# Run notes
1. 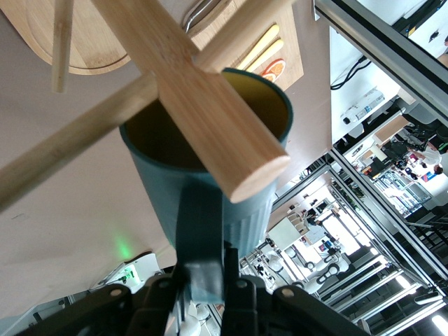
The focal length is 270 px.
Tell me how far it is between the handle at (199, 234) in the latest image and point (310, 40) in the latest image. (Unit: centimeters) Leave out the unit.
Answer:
59.7
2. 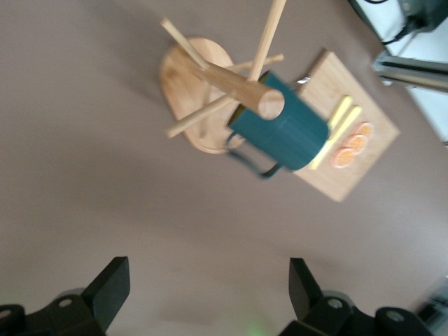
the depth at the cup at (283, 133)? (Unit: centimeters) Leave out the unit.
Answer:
28.1
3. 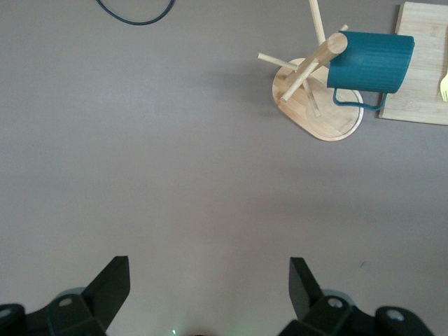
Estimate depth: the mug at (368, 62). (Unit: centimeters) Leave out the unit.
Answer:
35.8
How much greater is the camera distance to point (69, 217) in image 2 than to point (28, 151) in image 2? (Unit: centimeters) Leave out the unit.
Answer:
7.5
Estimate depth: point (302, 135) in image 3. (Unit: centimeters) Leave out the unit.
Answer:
62.9
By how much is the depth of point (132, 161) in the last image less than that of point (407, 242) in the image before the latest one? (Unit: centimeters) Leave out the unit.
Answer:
36.9
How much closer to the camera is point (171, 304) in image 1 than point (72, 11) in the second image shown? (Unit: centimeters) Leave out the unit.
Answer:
27.2
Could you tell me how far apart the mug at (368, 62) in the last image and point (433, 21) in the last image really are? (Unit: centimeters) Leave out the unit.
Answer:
36.3
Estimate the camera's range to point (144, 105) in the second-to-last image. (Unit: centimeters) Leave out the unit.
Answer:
46.7
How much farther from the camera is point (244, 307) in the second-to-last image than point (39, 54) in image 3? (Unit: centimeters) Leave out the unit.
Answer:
22.6
